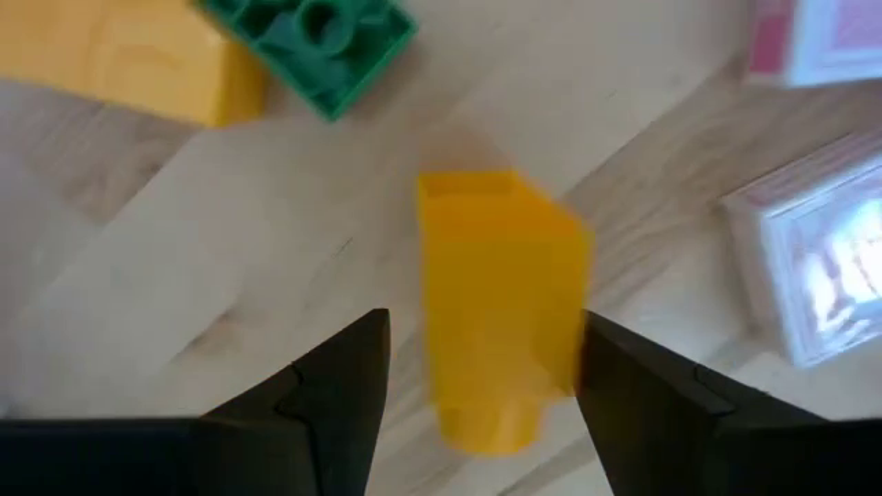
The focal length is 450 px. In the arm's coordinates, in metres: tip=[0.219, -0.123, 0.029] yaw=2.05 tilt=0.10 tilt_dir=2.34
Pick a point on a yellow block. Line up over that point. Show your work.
Yellow block: at (506, 243)
Where the gripper would land: (485, 330)
Error right in the image ≈ 0.000 m
Error up in the image ≈ 0.028 m
Image right, in the arm's axes = (cos(yaw), sin(yaw)) = (cos(2.05), sin(2.05)) = (-0.461, 0.887)
Image up, in the arm's axes = (-sin(yaw), cos(yaw)) = (-0.887, -0.461)
Move = error right · image right + error up · image up = 0.000 · (-0.461, 0.887) + 0.028 · (-0.887, -0.461) = (-0.025, -0.013) m
Target = tip + move = (0.219, -0.123) + (-0.025, -0.013) = (0.194, -0.136) m
Distance to move = √((-0.025)² + (-0.013)²) = 0.028 m
Lined up to begin with (within 0.02 m)? 0.028 ≥ 0.02, so no
